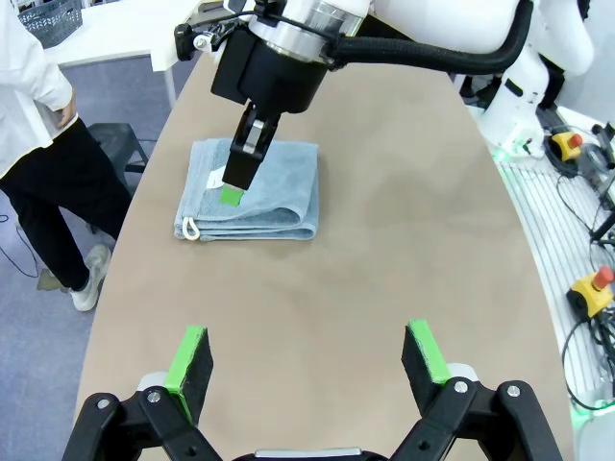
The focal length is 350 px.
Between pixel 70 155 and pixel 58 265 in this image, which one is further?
pixel 58 265

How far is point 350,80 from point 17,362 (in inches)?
63.88

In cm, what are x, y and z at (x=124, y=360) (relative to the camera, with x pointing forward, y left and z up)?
(33.2, 20.0, -13.6)

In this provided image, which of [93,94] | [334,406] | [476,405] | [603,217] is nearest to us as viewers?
[476,405]

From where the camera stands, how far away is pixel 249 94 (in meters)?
0.28

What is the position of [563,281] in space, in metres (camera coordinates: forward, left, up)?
(0.603, -0.553, -0.096)

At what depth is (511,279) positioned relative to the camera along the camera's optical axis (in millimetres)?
431

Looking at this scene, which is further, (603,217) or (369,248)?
(603,217)

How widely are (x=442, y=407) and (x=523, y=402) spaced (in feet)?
0.08

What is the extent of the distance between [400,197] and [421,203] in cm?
3.3

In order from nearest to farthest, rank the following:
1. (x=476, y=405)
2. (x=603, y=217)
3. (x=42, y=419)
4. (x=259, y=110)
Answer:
(x=476, y=405), (x=259, y=110), (x=603, y=217), (x=42, y=419)

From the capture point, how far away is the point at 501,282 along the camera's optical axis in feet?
1.40

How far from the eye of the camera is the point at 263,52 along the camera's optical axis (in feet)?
0.84

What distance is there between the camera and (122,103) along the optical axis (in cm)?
205.1

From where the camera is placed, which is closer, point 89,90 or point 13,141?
point 13,141

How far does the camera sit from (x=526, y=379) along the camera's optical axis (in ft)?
1.14

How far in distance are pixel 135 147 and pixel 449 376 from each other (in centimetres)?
147.9

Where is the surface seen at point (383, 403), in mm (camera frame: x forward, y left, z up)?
(332, -81, -175)

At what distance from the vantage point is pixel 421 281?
420 mm

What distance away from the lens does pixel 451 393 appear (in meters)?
0.09

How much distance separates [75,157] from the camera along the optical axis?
752 mm

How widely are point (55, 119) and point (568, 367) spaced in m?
1.22

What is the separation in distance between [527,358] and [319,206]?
1.139ft
